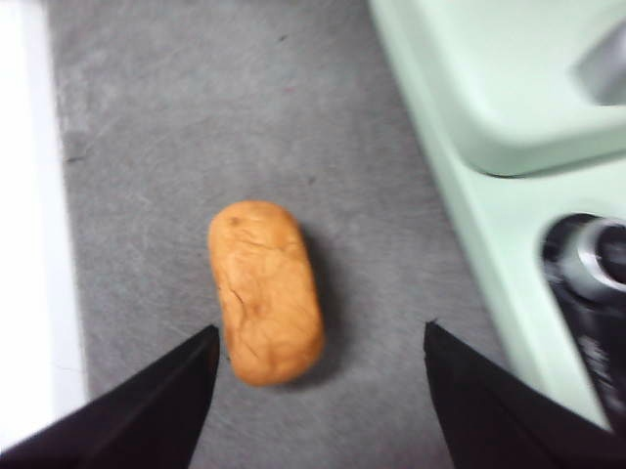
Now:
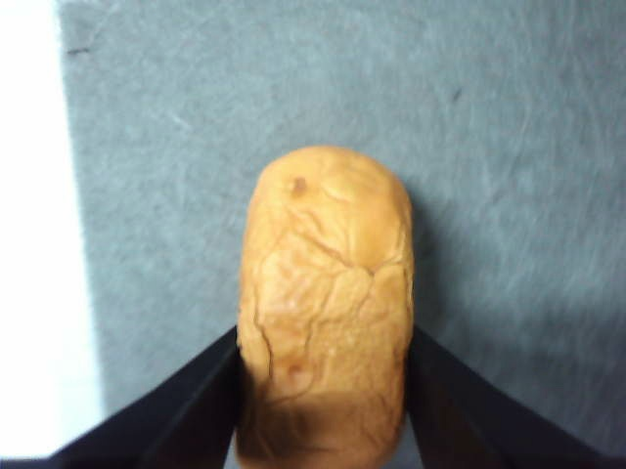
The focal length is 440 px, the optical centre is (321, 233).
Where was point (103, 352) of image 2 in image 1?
[90, 348]
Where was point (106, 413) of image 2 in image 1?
[92, 390]
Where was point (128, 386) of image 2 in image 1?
[108, 369]
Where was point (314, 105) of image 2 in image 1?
[230, 187]
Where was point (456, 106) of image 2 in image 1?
[312, 186]
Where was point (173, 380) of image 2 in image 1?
on the gripper
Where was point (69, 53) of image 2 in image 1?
[69, 161]
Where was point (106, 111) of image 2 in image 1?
[94, 195]
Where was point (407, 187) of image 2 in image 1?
hidden
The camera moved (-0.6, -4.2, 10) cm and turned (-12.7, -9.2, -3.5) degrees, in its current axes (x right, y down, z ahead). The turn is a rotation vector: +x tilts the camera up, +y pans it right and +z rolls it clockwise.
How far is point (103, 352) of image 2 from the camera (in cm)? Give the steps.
Match in image 1: (90, 348)
Lens distortion: small
Without the rotation = (90, 348) rotated by (12.7, 9.2, 3.5) degrees = (176, 233)
Parallax in y = 233 - 352 = -119 px
Pixels from centre = 233 - 233 = 0 px
Depth = (focal length * move down - pixels from centre * move ahead) / parallax = (440 * (-4.2) - 0 * 10) / (-119) = (-1848 - 0) / (-119) = -1848 / (-119) = 15.5 cm
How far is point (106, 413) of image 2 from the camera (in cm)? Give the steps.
Match in image 1: (92, 390)
Lens distortion: small
Without the rotation = (92, 390) rotated by (12.7, 9.2, 3.5) degrees = (179, 269)
Parallax in y = 269 - 413 = -144 px
Pixels from centre = 269 - 233 = 36 px
Depth = (focal length * move down - pixels from centre * move ahead) / parallax = (440 * (-4.2) - 36 * 10) / (-144) = (-1848 - 360) / (-144) = -2208 / (-144) = 15.3 cm
